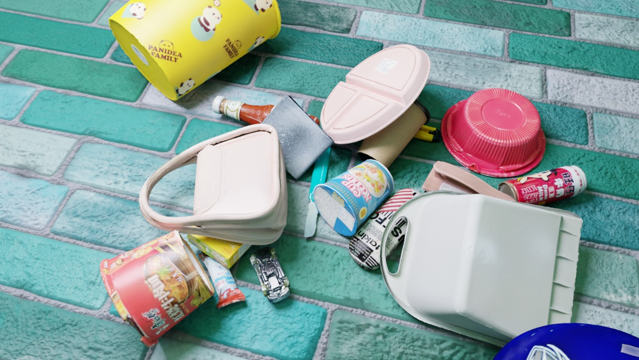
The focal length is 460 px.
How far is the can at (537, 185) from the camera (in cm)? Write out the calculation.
Edge pixels: (499, 191), (583, 170)
True size parallel to the image plane ≈ 14.4 cm
Apparent size = √((583 − 499)² + (191 − 170)²) = 87 px
Depth = focal length × true size / apparent size = 460 × 14.4 / 87 = 76.1 cm
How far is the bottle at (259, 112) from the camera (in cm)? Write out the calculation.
Edge pixels: (212, 106), (318, 124)
True size parallel to the image plane ≈ 20.3 cm
Apparent size = √((318 − 212)² + (124 − 106)²) = 108 px
Depth = focal length × true size / apparent size = 460 × 20.3 / 108 = 86.5 cm
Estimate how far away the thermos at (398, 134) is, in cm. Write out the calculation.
Edge pixels: (419, 102), (371, 158)
True size parallel to the image plane ≈ 13.2 cm
Apparent size = √((419 − 371)² + (158 − 102)²) = 74 px
Depth = focal length × true size / apparent size = 460 × 13.2 / 74 = 82.1 cm
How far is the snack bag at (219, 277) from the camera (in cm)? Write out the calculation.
Edge pixels: (201, 252), (220, 308)
True size parallel to the image plane ≈ 9.1 cm
Apparent size = √((220 − 201)² + (308 − 252)²) = 59 px
Depth = focal length × true size / apparent size = 460 × 9.1 / 59 = 70.9 cm
